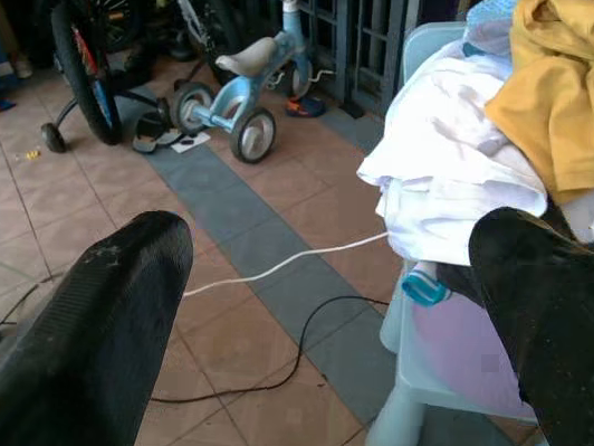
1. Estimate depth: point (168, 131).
60.8in
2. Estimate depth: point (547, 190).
14.1in
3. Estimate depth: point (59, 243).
49.0in
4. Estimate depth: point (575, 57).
14.0in
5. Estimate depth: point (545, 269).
3.0in
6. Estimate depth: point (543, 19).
14.3in
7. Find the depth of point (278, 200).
51.7in
